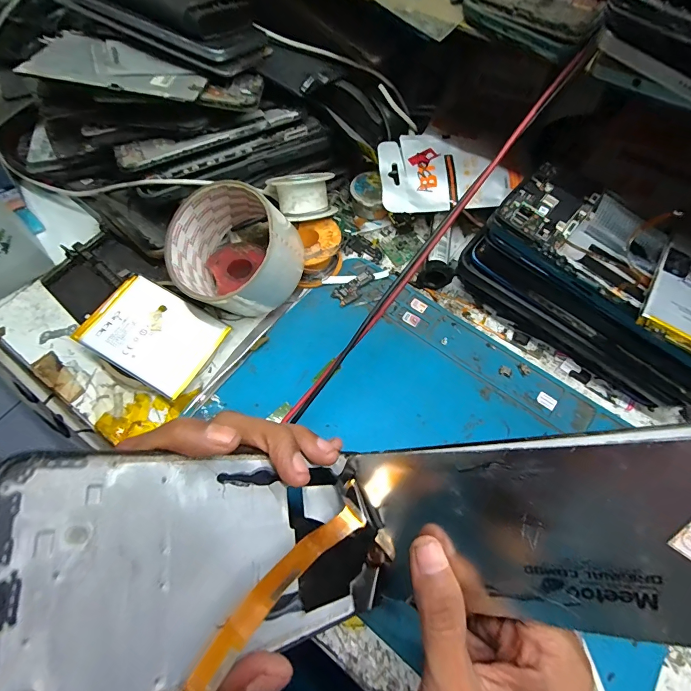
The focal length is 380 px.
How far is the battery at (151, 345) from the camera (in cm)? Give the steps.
Edges: (102, 303), (202, 367)
Real span ≈ 8.4 cm
Apparent span = √((202 - 102)² + (367 - 303)²) = 119 px
Distance from the camera = focal length · real span / apparent span = 380 · 8.4 / 119 = 26.8 cm
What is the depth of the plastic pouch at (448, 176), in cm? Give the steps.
Edges: (381, 184), (522, 176)
Real span ≈ 11.5 cm
Apparent span = √((522 - 381)² + (184 - 176)²) = 141 px
Distance from the camera = focal length · real span / apparent span = 380 · 11.5 / 141 = 31.0 cm
